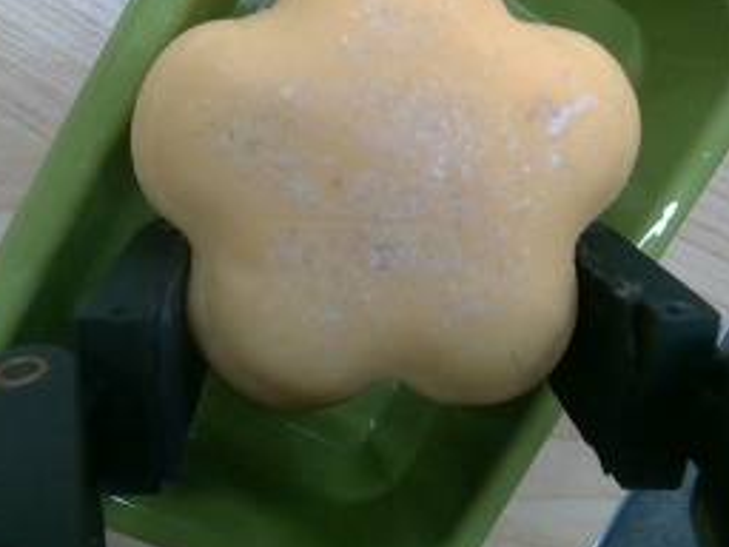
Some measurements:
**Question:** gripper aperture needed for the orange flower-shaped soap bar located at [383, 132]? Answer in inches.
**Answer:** about 2.4 in

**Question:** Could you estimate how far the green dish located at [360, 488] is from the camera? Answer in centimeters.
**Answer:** about 12.8 cm

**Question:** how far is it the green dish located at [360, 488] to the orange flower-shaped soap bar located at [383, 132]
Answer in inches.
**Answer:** about 3.4 in

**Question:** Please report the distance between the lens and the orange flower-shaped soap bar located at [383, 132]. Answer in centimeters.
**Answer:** about 7.0 cm

